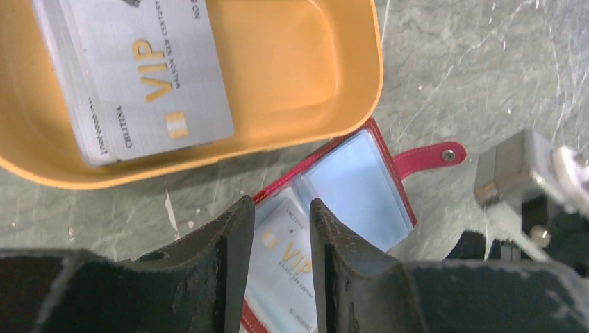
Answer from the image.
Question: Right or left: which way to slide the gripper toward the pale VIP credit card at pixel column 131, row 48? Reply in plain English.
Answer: left

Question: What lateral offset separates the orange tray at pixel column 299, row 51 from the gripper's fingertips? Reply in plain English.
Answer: Close to 0.9 centimetres right.

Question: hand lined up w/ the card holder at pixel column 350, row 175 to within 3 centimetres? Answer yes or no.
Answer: No

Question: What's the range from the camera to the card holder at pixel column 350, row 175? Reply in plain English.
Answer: Its depth is about 22.0 centimetres.

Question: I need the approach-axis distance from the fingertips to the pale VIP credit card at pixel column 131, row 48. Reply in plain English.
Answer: Roughly 4.0 centimetres.

